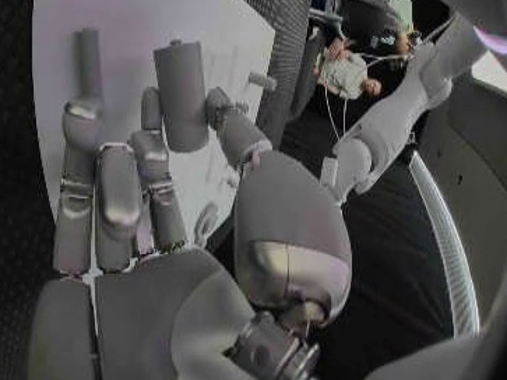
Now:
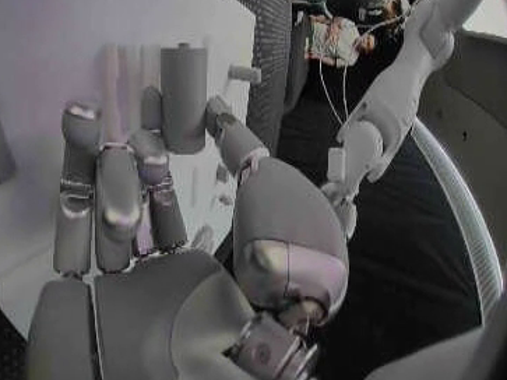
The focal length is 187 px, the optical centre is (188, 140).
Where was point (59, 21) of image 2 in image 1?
[143, 17]
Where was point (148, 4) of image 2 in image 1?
[201, 16]
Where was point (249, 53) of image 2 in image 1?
[265, 63]
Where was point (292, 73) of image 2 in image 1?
[300, 84]
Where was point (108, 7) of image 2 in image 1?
[175, 14]
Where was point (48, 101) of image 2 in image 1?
[127, 74]
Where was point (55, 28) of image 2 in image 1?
[140, 22]
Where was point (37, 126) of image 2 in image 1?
[116, 91]
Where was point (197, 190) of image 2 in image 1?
[211, 170]
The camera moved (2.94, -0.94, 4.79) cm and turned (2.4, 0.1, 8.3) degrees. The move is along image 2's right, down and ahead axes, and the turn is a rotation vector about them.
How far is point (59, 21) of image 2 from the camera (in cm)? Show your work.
In image 1: (143, 17)
Lens distortion: too large to triangulate
Estimated depth ≈ 8.4 cm
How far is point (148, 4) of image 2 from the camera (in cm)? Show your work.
In image 1: (201, 16)
Lens distortion: too large to triangulate
Estimated depth ≈ 12.8 cm
